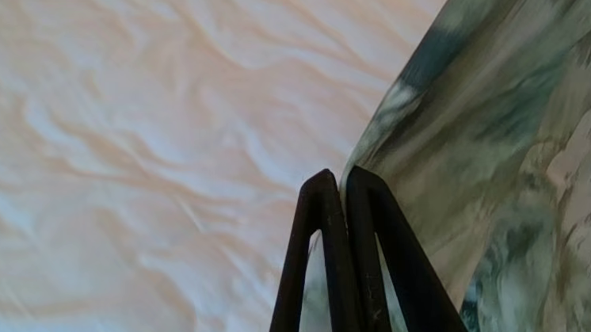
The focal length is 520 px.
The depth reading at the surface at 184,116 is 465 millimetres.
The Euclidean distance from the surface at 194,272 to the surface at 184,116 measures 154 millimetres.
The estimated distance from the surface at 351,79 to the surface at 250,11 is 136 millimetres.
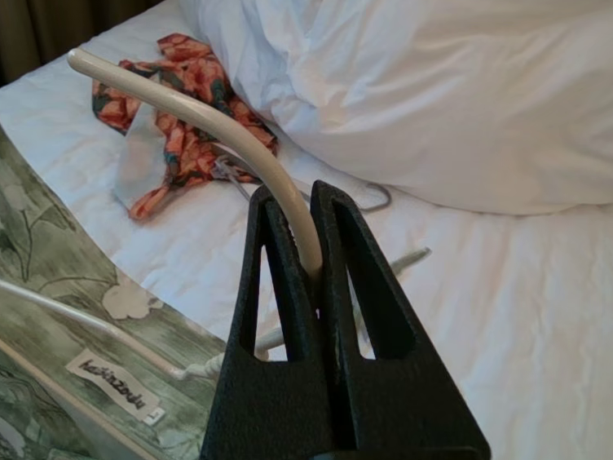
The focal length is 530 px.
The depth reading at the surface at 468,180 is 860 millimetres.
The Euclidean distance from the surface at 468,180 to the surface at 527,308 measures 218 millimetres.
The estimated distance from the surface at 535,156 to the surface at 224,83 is 546 millimetres.
